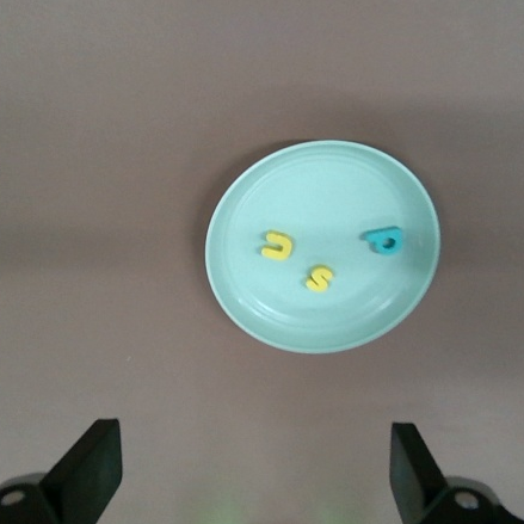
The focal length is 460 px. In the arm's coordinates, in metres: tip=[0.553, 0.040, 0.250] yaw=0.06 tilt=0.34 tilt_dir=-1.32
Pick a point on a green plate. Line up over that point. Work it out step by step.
Green plate: pixel (312, 322)
Where the gripper would land: (253, 207)
Offset right in the image ≈ 0.050 m
Offset up in the image ≈ -0.113 m
Image right, in the arm's axes = (cos(yaw), sin(yaw)) = (cos(0.06), sin(0.06)) = (0.998, 0.060)
Image up, in the arm's axes = (-sin(yaw), cos(yaw)) = (-0.060, 0.998)
Move = offset right × image right + offset up × image up = 0.050 × (0.998, 0.060) + (-0.113) × (-0.060, 0.998) = (0.057, -0.110) m
New position = tip + move = (0.553, 0.040) + (0.057, -0.110) = (0.610, -0.070) m
Distance to move = √(0.057² + (-0.110)²) = 0.124 m
Lined up already (within 0.02 m)? 0.124 ≥ 0.02, so no
